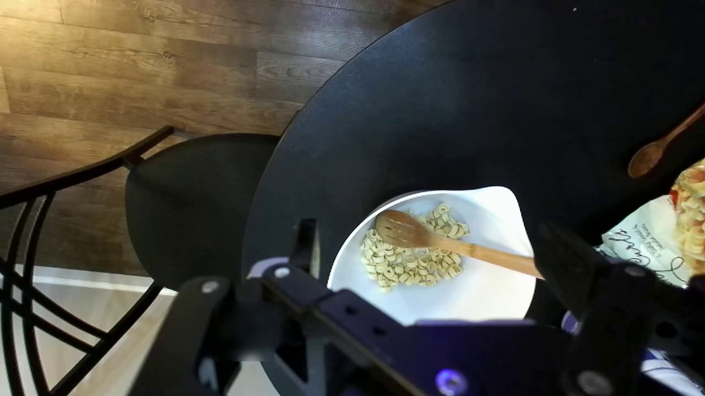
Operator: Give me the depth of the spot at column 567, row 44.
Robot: 602 millimetres
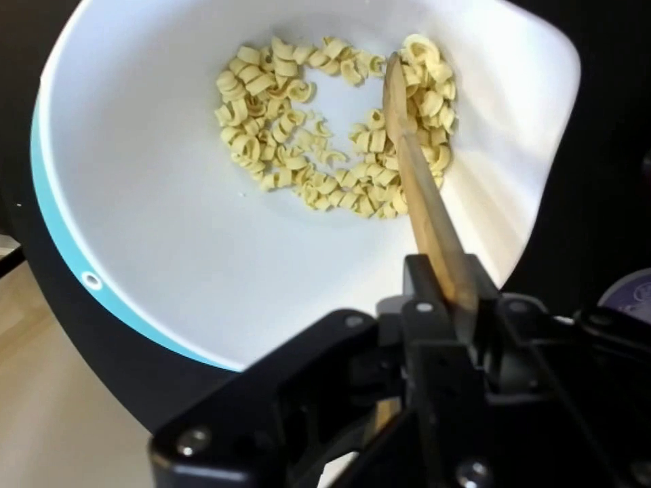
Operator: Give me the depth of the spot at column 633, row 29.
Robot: 354 millimetres
